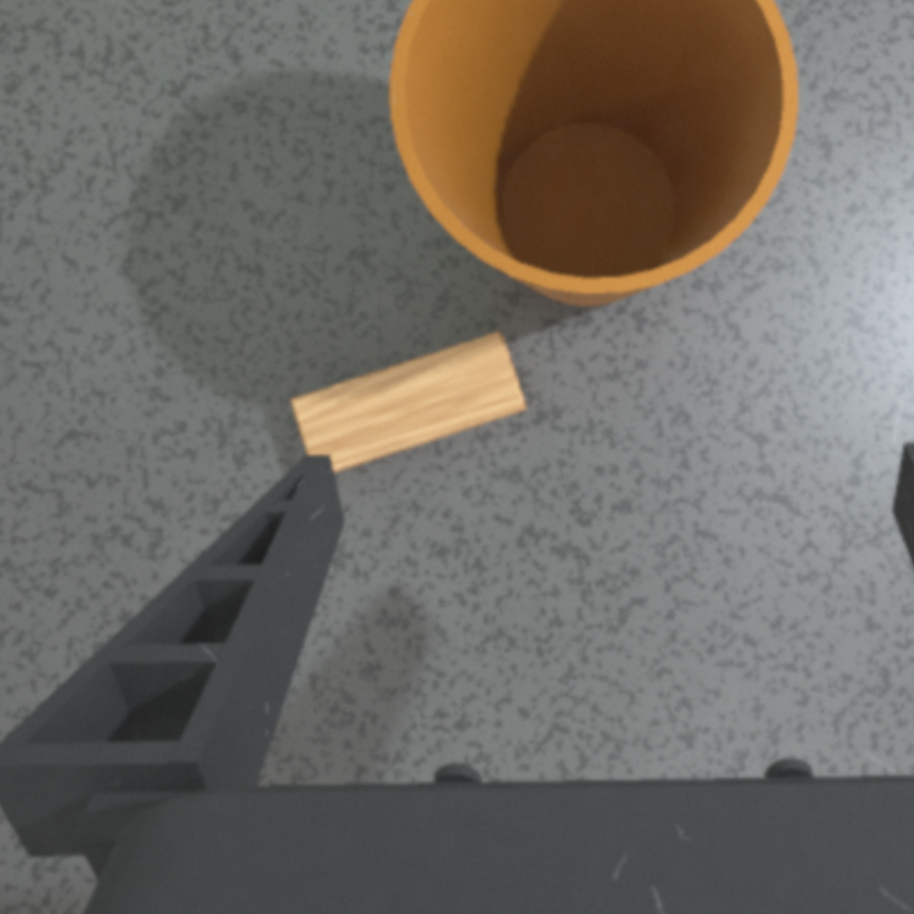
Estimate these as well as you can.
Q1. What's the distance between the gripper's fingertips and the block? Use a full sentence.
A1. Distance from the claw tips to the block is estimated at 12.3 centimeters.

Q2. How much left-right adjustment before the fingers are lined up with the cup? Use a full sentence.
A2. The side-to-side move that centers the gripper on the cup is 0.4 centimeters to the left.

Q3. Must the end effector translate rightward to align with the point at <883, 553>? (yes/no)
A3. yes

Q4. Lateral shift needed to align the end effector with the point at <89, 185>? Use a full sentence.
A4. In the left-right direction, the point at <89, 185> is displaced from the claw by 15.5 centimeters to the left.

